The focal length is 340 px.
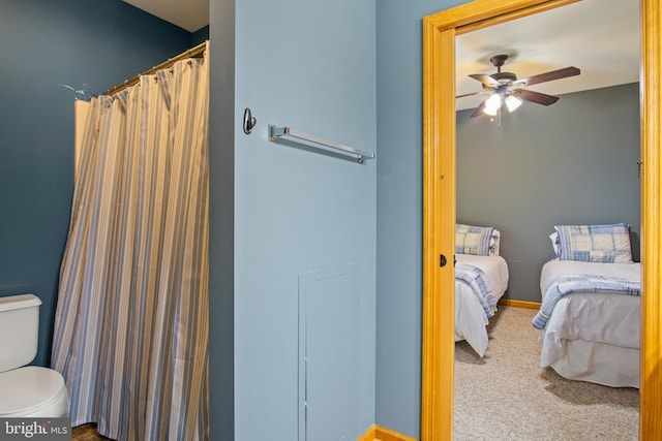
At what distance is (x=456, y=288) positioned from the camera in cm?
268

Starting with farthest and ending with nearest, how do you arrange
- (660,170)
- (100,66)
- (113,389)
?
1. (100,66)
2. (113,389)
3. (660,170)

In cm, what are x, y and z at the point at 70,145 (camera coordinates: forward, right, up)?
(203, -157, 46)

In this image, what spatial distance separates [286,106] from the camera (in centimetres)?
124

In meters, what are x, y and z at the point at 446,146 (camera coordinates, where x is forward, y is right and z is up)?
(1.60, 0.55, 0.35)

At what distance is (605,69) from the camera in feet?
11.0

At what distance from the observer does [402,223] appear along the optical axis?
171cm

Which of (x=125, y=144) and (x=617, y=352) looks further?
(x=617, y=352)

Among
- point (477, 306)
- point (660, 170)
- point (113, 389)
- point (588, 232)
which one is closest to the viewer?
point (660, 170)

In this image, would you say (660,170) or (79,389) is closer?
(660,170)

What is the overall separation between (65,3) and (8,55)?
0.46 m

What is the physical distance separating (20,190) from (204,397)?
1610mm

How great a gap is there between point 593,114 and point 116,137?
4710 mm

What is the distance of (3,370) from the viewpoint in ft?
5.36

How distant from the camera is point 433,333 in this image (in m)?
1.59

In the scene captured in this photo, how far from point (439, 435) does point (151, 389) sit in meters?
1.31

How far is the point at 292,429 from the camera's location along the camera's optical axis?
126 cm

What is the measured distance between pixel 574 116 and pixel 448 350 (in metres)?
3.79

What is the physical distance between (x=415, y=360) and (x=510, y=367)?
1404 millimetres

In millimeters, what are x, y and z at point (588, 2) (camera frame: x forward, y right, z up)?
(2207, 1684, 1430)

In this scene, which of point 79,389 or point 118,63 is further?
point 118,63

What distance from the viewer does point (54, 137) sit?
1.97m

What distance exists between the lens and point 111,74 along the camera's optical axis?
217 centimetres
